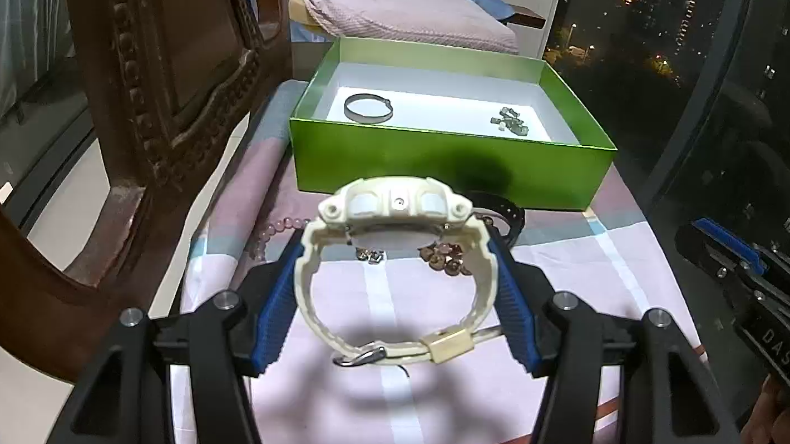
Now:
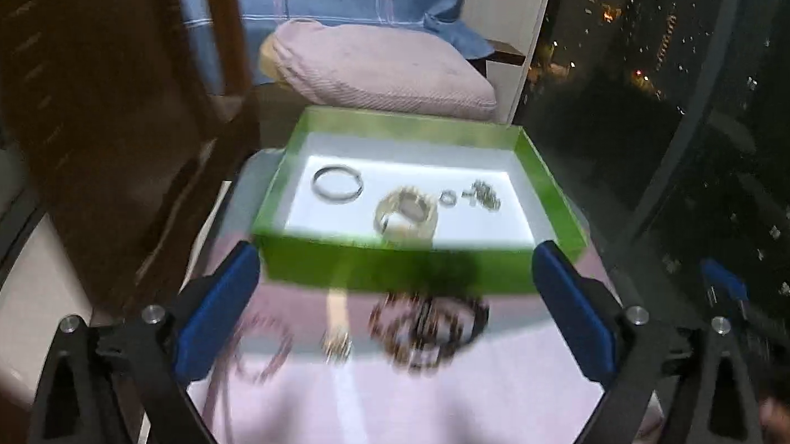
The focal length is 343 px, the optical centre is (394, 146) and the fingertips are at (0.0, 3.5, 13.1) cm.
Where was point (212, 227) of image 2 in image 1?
[240, 149]
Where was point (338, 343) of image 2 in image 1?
[370, 254]
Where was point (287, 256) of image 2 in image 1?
[321, 153]
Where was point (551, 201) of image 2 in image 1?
[579, 126]
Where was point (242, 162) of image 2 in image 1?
[274, 87]
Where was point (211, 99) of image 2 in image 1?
[251, 17]
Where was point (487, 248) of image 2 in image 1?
[522, 142]
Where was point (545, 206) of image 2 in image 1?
[574, 130]
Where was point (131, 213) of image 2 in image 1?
[176, 85]
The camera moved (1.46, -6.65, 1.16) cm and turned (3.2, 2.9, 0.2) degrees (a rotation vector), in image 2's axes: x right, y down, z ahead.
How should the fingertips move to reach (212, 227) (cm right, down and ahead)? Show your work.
Match in image 1: (240, 149)
Lens distortion: too large to triangulate
Estimated depth ~ 27.4 cm
Right of the camera ~ -16.5 cm
Down from the camera ~ 7.4 cm
Offset = (right, down, depth) - fingertips = (-16.5, 7.4, 27.4) - (0.0, 3.5, 13.1) = (-16.5, 3.9, 14.3) cm
Between the fingers? no
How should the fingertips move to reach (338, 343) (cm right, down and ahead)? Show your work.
Match in image 1: (370, 254)
Lens distortion: too large to triangulate
Estimated depth ~ 23.4 cm
Right of the camera ~ -4.4 cm
Down from the camera ~ 15.5 cm
Offset = (right, down, depth) - fingertips = (-4.4, 15.5, 23.4) - (0.0, 3.5, 13.1) = (-4.4, 12.0, 10.3) cm
Between the fingers? no
